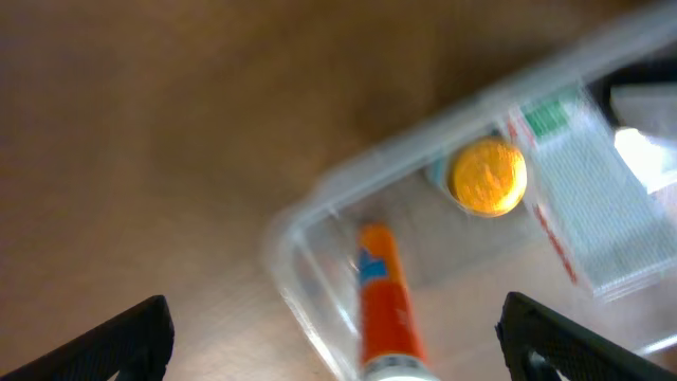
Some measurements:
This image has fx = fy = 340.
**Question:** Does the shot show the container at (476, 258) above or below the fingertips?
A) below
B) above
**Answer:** B) above

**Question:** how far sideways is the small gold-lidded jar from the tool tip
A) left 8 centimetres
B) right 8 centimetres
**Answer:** B) right 8 centimetres

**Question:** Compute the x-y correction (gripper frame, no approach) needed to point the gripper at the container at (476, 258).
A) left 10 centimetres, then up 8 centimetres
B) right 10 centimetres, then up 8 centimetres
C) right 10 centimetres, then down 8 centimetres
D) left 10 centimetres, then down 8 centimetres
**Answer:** C) right 10 centimetres, then down 8 centimetres

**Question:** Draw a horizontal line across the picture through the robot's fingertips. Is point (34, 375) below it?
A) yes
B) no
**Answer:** A) yes

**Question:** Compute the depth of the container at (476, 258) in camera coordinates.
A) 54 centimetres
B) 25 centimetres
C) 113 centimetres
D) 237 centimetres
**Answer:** B) 25 centimetres

